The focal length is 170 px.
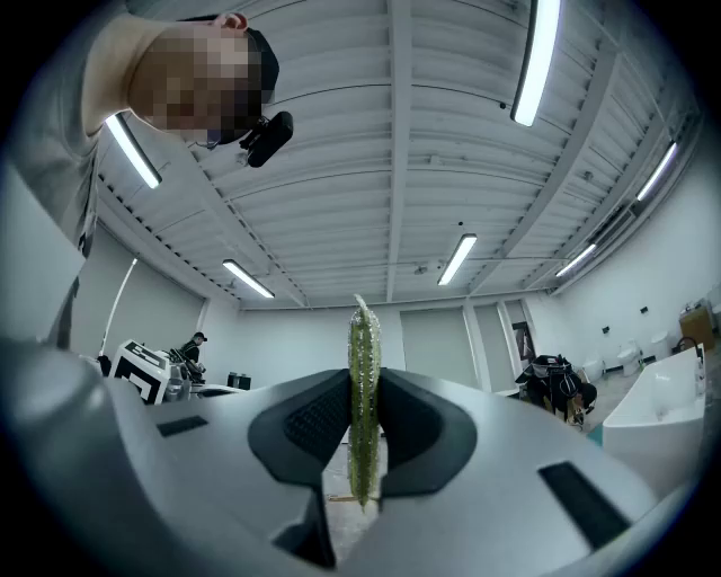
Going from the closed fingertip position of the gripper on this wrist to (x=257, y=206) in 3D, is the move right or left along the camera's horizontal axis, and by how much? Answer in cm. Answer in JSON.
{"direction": "left", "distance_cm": 119.6}

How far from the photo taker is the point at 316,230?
203.1 cm

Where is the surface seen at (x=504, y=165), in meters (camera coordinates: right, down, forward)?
(1.396, -1.218, 1.205)

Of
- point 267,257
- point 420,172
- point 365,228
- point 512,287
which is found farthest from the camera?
point 512,287

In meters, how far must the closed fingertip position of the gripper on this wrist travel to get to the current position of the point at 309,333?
3.876

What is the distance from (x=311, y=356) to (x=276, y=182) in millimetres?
3231

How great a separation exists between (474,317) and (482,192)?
2899 millimetres

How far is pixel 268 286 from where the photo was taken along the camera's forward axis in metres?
3.289

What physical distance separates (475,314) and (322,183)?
4.065 metres

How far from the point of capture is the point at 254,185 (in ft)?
4.596

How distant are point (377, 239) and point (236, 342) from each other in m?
4.184

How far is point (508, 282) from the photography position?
131.09 inches

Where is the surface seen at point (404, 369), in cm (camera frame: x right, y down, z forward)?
(80.4, 165.4, 317.8)

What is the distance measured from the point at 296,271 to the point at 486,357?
426.8cm

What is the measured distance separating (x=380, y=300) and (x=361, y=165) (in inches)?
107.29

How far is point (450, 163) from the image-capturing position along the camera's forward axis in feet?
4.239

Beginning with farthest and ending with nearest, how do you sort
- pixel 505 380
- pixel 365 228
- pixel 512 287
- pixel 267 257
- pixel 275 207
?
pixel 512 287
pixel 505 380
pixel 267 257
pixel 365 228
pixel 275 207

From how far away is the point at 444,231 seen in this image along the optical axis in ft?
6.835

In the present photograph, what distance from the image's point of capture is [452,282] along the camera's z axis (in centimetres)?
330.7

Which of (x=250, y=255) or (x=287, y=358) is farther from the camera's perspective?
(x=287, y=358)

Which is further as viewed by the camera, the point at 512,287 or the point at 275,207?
the point at 512,287

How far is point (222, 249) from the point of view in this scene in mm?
2201

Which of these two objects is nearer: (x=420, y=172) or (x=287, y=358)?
(x=420, y=172)

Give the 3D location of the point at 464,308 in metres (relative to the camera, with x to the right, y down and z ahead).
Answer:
(2.311, 0.504, 3.612)

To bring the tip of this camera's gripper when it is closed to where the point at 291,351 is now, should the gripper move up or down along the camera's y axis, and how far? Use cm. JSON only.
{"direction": "down", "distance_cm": 137.8}

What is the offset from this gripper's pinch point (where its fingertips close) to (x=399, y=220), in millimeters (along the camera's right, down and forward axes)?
(367, -743, 1590)

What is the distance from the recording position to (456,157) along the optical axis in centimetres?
122.6
